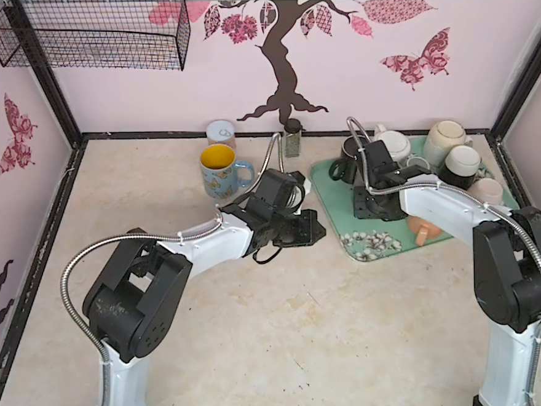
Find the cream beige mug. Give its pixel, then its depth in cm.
(444, 135), 110.6 cm
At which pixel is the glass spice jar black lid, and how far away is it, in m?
(292, 127), 1.129 m
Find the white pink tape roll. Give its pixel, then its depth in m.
(219, 131), 1.159 m
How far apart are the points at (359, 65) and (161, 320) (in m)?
0.838
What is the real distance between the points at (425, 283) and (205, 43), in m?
0.743
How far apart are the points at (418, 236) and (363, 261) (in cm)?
13.5
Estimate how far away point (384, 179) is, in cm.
75.6
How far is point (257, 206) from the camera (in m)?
0.767
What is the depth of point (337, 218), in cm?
104.8
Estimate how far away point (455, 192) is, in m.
0.648
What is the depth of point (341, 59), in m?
1.123
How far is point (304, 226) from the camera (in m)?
0.842
